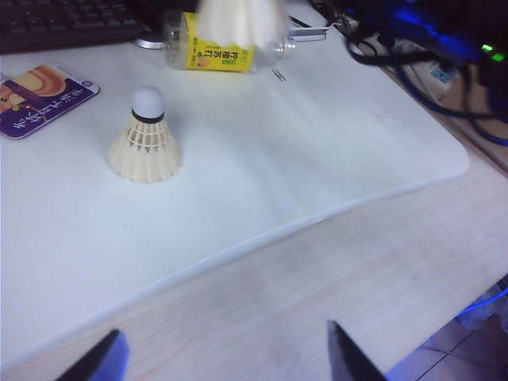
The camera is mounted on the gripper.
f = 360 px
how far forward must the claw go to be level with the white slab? 317mm more.
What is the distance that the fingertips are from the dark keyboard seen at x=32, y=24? About 448mm straight-line.
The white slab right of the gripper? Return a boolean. True
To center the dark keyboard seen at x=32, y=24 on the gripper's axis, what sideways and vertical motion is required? It's 247mm left and 48mm up in the gripper's frame.
